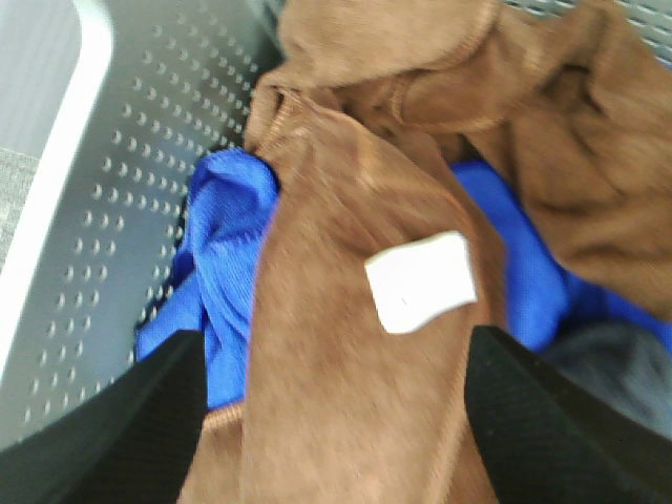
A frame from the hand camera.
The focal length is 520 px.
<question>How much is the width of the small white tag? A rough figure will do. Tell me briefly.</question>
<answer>Approximately 3 cm.</answer>
